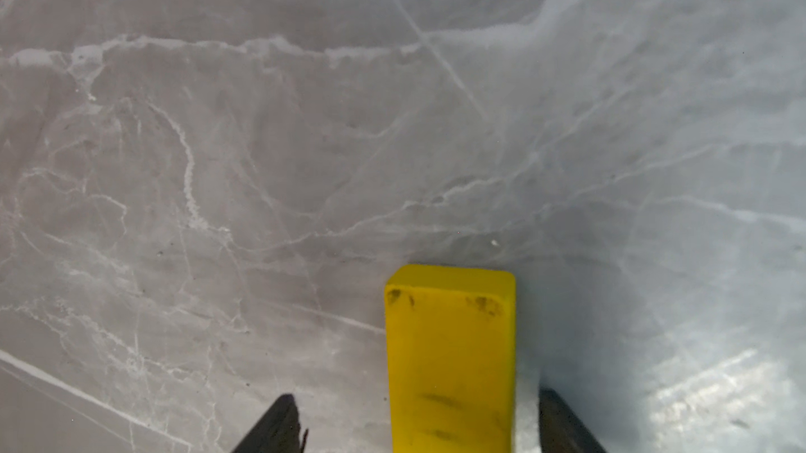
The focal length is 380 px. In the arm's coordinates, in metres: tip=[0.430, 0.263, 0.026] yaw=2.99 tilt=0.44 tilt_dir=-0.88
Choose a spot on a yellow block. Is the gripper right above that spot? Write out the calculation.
Yellow block: pixel (452, 395)
Spot straight below the gripper: (421, 415)
Offset right in the image ≈ 0.008 m
Offset up in the image ≈ 0.009 m
Image right, in the arm's axes = (cos(yaw), sin(yaw)) = (cos(2.99), sin(2.99)) = (-0.989, 0.151)
Image up, in the arm's axes = (-sin(yaw), cos(yaw)) = (-0.151, -0.989)
Move = offset right · image right + offset up · image up = 0.008 · (-0.989, 0.151) + 0.009 · (-0.151, -0.989) = (-0.009, -0.008) m
Target = tip + move = (0.430, 0.263) + (-0.009, -0.008) = (0.421, 0.255) m
Distance to move = √((-0.009)² + (-0.008)²) = 0.012 m
Lined up (within 0.02 m)? 0.012 < 0.02, so yes
